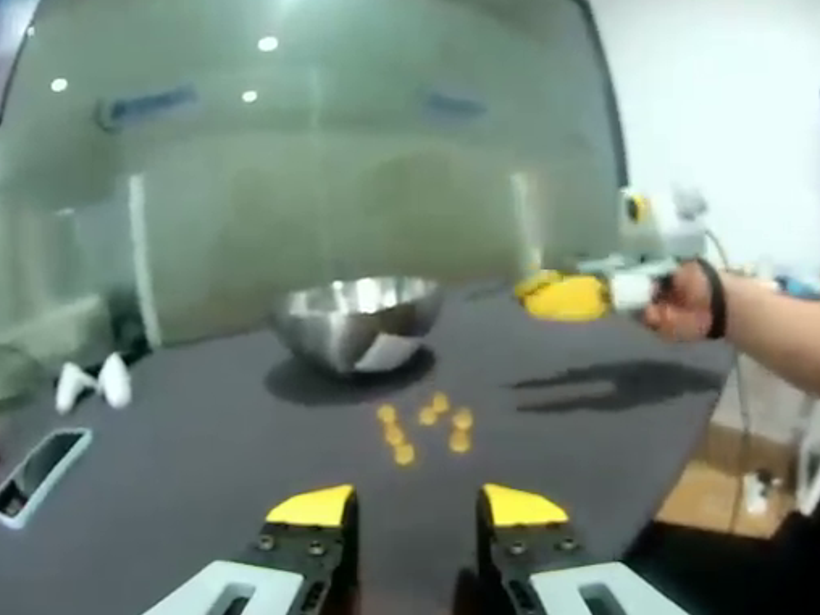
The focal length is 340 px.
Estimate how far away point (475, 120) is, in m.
0.882
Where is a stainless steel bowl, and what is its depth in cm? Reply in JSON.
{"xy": [363, 325], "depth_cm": 30.0}
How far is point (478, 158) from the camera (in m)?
0.915
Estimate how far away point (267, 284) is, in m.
0.704
